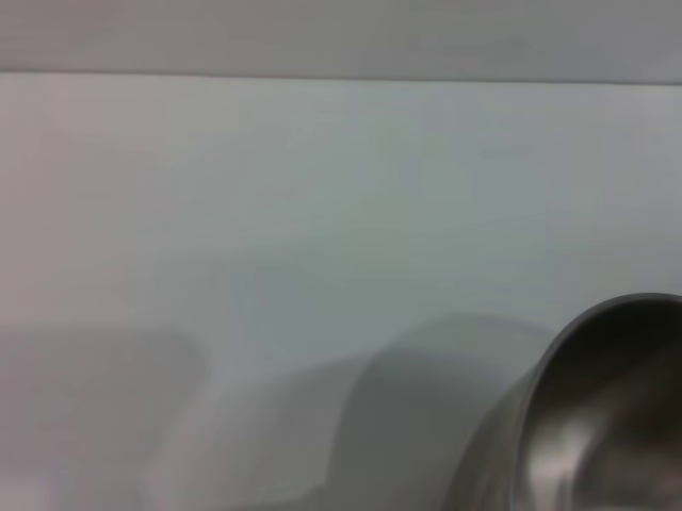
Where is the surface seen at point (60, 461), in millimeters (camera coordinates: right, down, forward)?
(-102, 76, 245)

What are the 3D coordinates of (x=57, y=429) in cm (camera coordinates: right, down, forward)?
(-10.5, 6.5, 24.9)

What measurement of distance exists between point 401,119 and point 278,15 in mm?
88

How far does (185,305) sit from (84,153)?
0.304 ft

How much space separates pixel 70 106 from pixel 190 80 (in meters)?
0.06

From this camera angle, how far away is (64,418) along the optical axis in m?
0.25

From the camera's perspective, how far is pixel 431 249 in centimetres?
32.1

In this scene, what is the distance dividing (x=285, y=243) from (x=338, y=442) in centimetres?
9.6

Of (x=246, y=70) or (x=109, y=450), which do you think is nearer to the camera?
(x=109, y=450)

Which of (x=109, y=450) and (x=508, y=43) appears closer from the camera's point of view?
(x=109, y=450)

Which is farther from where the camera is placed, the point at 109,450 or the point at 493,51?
the point at 493,51

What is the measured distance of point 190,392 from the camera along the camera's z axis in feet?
0.87

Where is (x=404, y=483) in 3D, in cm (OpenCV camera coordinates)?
(2.8, 9.1, 26.2)

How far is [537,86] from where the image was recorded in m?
0.39

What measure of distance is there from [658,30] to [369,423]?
0.27m

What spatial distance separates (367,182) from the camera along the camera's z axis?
336mm

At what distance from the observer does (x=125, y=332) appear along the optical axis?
0.27 m

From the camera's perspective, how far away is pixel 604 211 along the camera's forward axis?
1.147 ft

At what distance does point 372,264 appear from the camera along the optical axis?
31.1 cm

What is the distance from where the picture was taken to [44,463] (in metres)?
0.24

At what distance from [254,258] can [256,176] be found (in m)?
0.05
